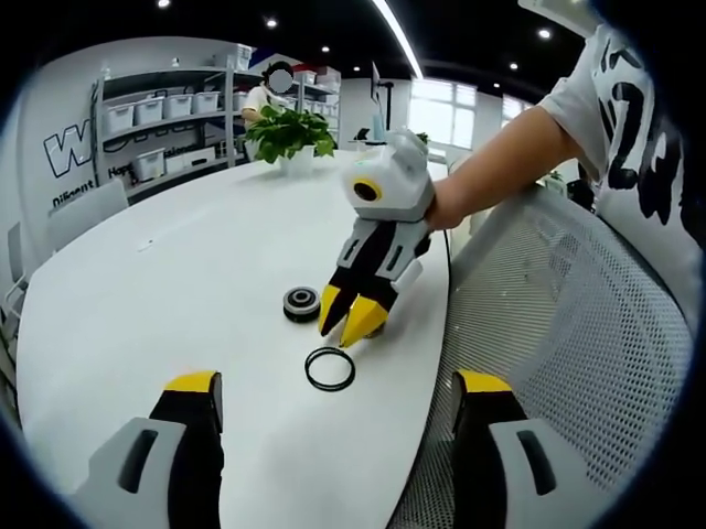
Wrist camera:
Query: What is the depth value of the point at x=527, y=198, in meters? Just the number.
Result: 0.242
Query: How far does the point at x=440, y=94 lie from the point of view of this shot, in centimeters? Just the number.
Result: 378.8
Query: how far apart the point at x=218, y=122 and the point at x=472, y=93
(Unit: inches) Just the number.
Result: 195.3
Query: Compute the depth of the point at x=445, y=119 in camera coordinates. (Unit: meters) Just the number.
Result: 4.041
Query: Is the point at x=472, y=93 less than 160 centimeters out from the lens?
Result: No.
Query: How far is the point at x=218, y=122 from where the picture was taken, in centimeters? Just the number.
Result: 205.7
